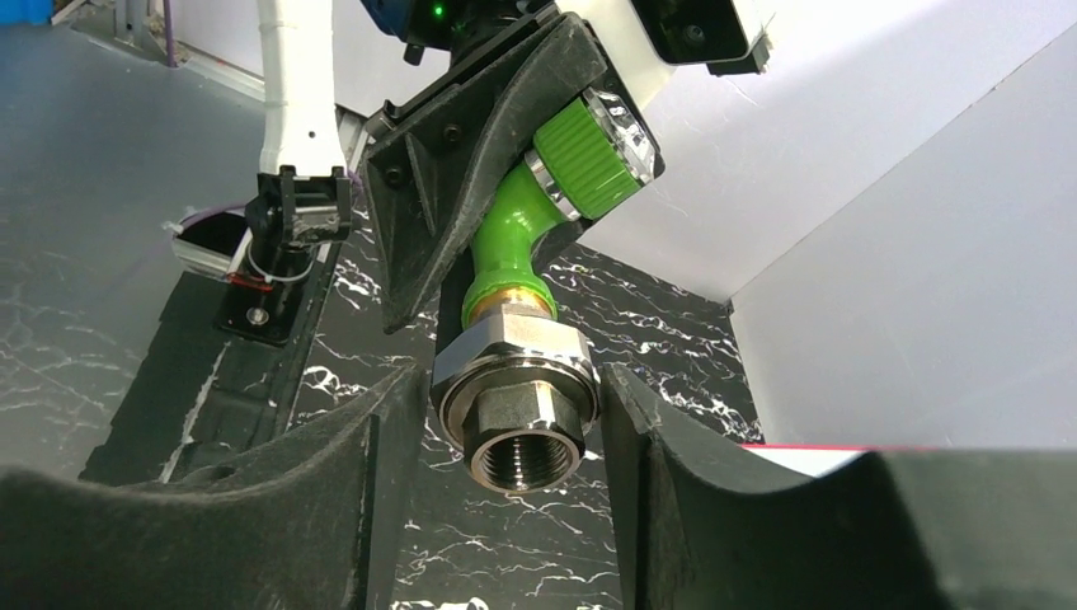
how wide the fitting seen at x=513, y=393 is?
3.8 cm

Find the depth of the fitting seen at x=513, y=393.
12.0 cm

